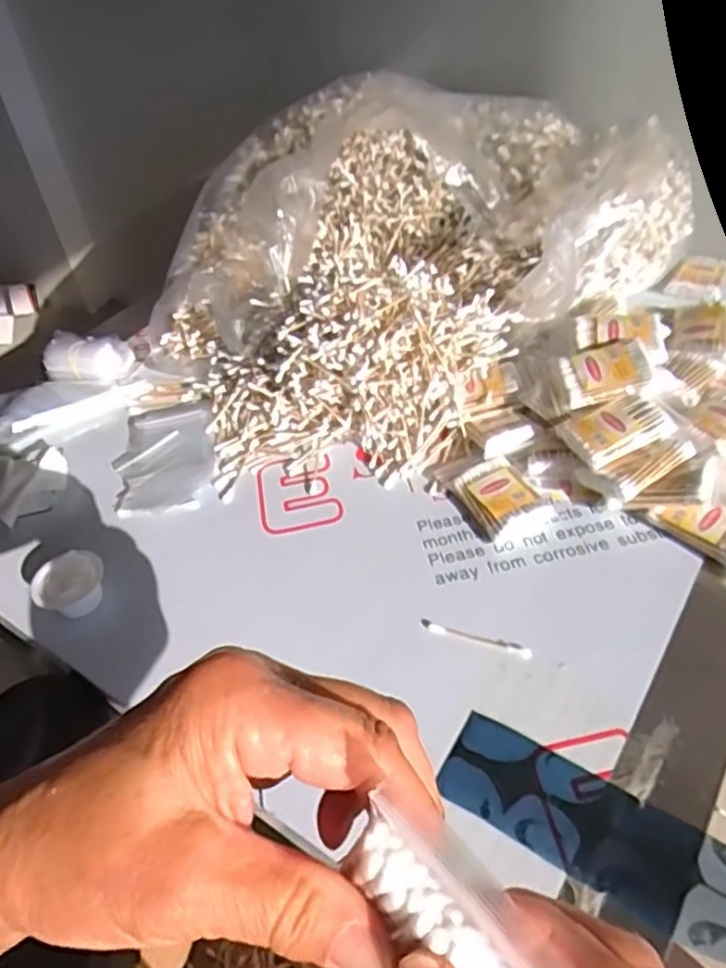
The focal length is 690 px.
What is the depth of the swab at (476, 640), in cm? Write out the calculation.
Edges: (421, 624), (532, 655)
Real size: about 8.3 cm
Size in pixels = sqrt((532 - 421)^2 + (655 - 624)^2) = 115 px
Depth = focal length * real size / size in pixels = 690 * 8.3 / 115 = 49.8 cm
